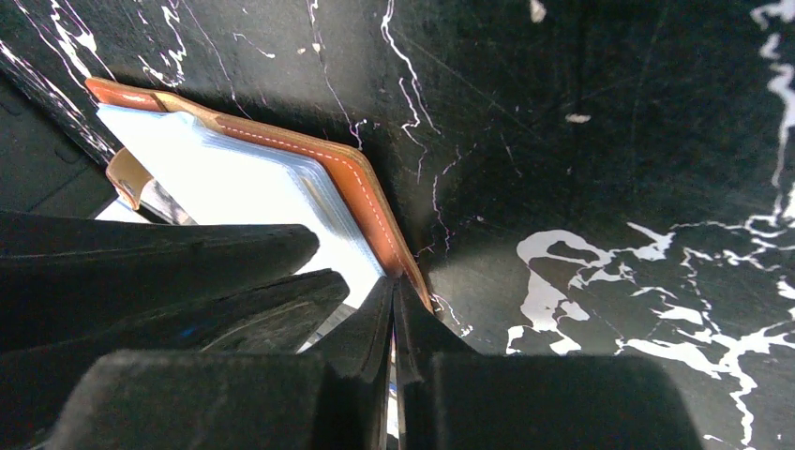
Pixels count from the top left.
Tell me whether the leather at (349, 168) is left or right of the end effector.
Left.
